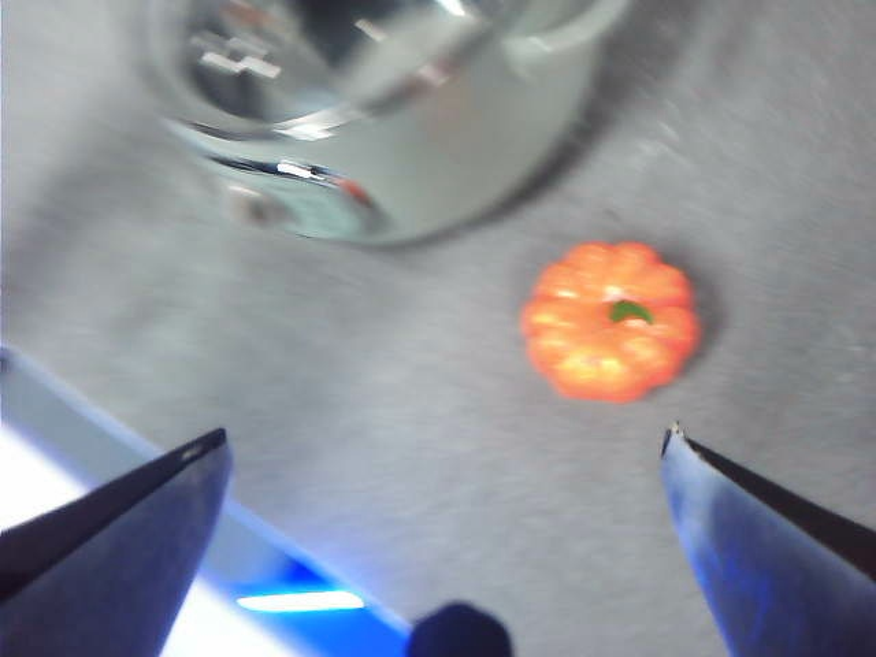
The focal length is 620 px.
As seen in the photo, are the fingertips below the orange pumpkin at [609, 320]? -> yes
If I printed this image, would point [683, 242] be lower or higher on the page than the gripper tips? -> higher
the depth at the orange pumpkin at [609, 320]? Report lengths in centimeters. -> 29.0 cm
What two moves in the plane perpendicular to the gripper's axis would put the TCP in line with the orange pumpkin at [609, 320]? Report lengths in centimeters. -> 7.6 cm to the right, 3.0 cm down
